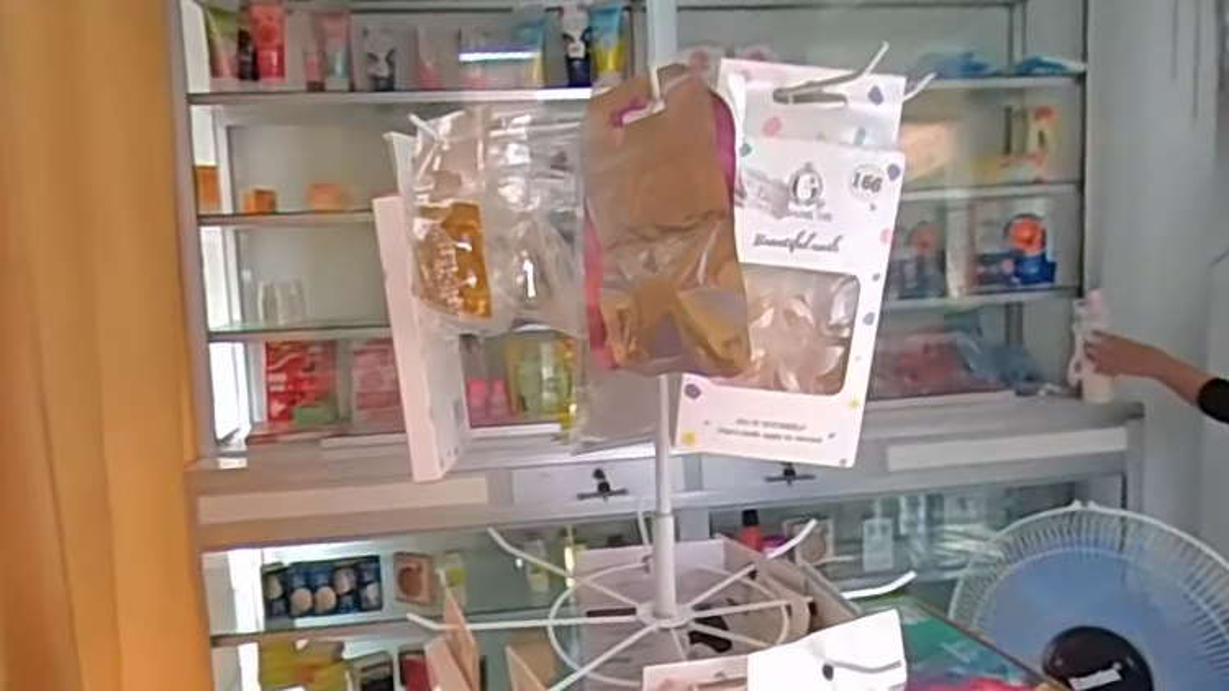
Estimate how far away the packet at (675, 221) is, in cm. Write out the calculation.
Opposite edges: (677, 62), (701, 376)
Actual size ~ 10.3 cm
Apparent size = sqrt((701 - 677)**2 + (376 - 62)**2) = 315 px
Focal length ~ 940 px
Depth = focal length * actual size / apparent size = 940 * 10.3 / 315 = 30.7 cm
